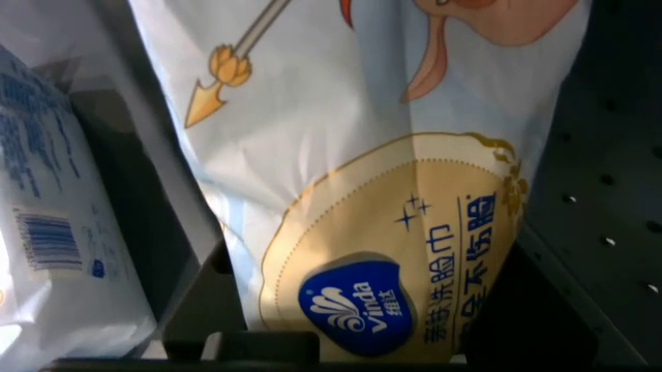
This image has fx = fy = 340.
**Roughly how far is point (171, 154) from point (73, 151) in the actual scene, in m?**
It's about 0.065 m.

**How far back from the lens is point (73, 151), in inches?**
Maybe 7.9 in.

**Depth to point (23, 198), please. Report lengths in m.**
I'd say 0.147 m.

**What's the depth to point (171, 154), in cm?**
Approximately 25.7 cm.

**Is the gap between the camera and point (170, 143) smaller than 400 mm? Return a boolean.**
true

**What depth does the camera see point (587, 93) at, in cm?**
13.6 cm.

